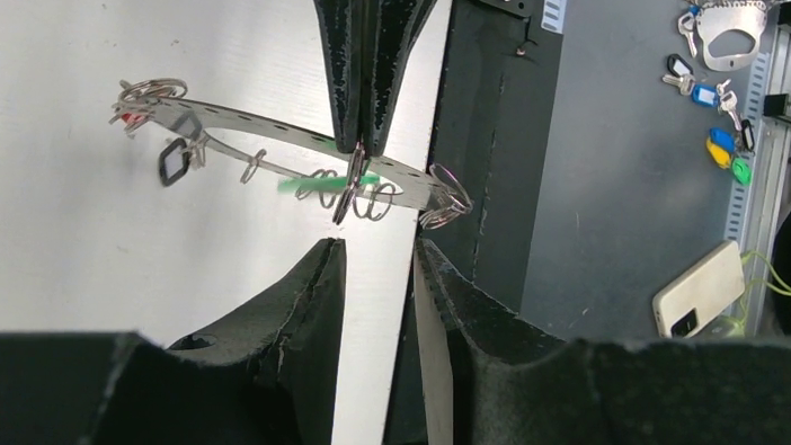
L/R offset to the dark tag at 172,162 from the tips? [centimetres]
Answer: Left: 14.9cm
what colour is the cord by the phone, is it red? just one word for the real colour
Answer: green
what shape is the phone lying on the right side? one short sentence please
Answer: it's a rectangle with rounded corners.
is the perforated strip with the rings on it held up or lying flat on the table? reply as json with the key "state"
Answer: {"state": "held up"}
